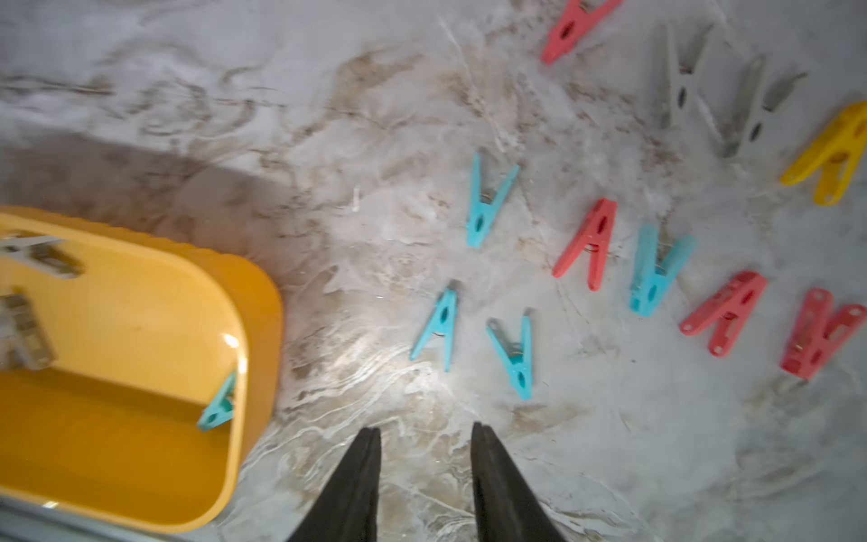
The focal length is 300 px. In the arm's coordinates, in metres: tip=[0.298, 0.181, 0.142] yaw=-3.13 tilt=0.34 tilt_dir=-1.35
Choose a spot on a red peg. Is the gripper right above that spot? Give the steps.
Red peg: pixel (591, 238)
Going straight down, the gripper lands at: (441, 324)
Error right in the image: about 0.096 m
Error up in the image: about 0.057 m
Image right, in the arm's axes = (cos(yaw), sin(yaw)) = (cos(-3.13), sin(-3.13)) = (-1.000, -0.012)
Image up, in the arm's axes = (-sin(yaw), cos(yaw)) = (0.012, -1.000)
Move = error right * image right + error up * image up = 0.096 * (-1.000, -0.012) + 0.057 * (0.012, -1.000) = (-0.095, -0.058) m
Target = tip + move = (0.298, 0.181) + (-0.095, -0.058) = (0.203, 0.123) m
Length of the move = sqrt((-0.095)^2 + (-0.058)^2) = 0.111 m
Lined up (within 0.02 m)? 0.111 >= 0.02, so no
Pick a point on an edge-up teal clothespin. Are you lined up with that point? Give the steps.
Edge-up teal clothespin: pixel (519, 364)
Going straight down, the gripper lands at: (441, 324)
Error right in the image: about 0.055 m
Error up in the image: about -0.026 m
Image right, in the arm's axes = (cos(yaw), sin(yaw)) = (cos(-3.13), sin(-3.13)) = (-1.000, -0.012)
Image up, in the arm's axes = (-sin(yaw), cos(yaw)) = (0.012, -1.000)
Move = error right * image right + error up * image up = 0.055 * (-1.000, -0.012) + (-0.026) * (0.012, -1.000) = (-0.055, 0.025) m
Target = tip + move = (0.298, 0.181) + (-0.055, 0.025) = (0.243, 0.206) m
Length of the move = sqrt((-0.055)^2 + 0.025^2) = 0.060 m
Lined up (within 0.02 m)? 0.060 >= 0.02, so no
